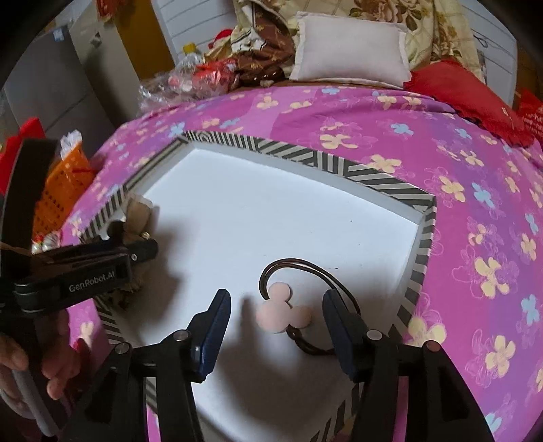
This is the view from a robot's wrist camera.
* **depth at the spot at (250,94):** 0.429 meters.
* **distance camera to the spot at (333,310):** 0.096 meters.
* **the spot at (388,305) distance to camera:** 0.122 meters.
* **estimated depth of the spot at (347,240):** 0.156 meters.
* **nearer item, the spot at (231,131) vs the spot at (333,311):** The spot at (333,311).
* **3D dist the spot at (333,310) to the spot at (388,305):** 0.056 meters.
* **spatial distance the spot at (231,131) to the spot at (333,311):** 0.318 meters.
